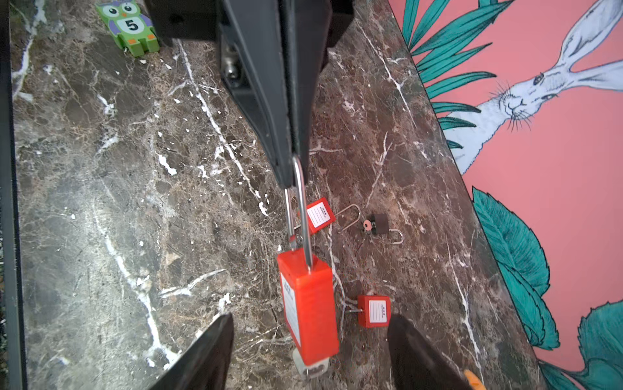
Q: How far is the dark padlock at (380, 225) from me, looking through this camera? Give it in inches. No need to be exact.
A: around 15 in
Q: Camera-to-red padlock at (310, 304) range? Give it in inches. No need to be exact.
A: around 4 in
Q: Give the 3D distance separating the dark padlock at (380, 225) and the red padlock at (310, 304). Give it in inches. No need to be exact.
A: around 12 in
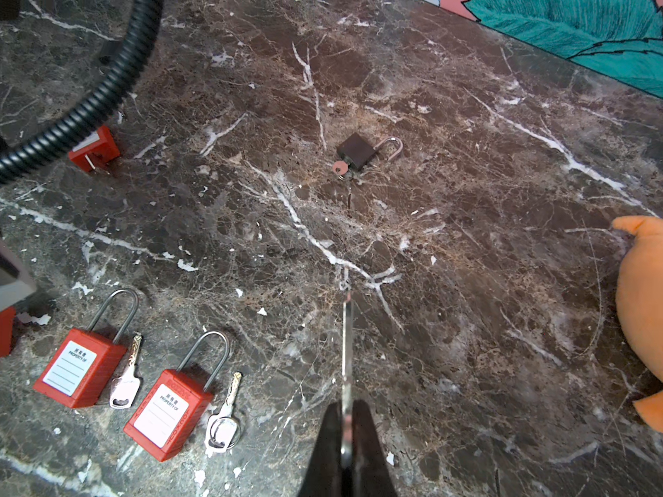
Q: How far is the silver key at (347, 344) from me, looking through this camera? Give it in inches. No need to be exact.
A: around 9 in
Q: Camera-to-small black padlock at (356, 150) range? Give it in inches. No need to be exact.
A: around 12 in
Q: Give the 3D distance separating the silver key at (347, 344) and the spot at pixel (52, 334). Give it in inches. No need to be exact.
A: around 10 in
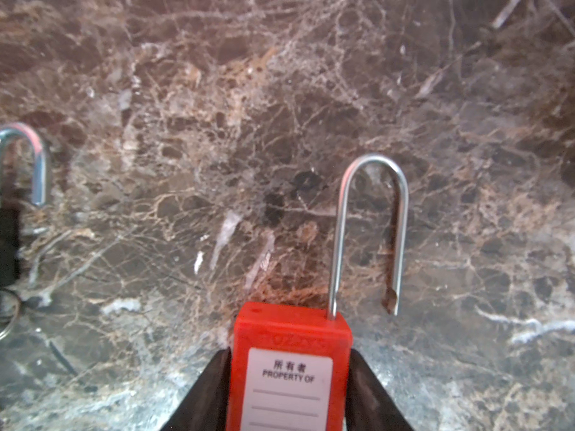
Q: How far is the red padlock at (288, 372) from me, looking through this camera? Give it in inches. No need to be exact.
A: around 3 in
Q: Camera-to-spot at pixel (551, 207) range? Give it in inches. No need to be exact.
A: around 4 in
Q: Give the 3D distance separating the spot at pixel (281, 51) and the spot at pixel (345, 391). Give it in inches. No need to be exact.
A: around 5 in
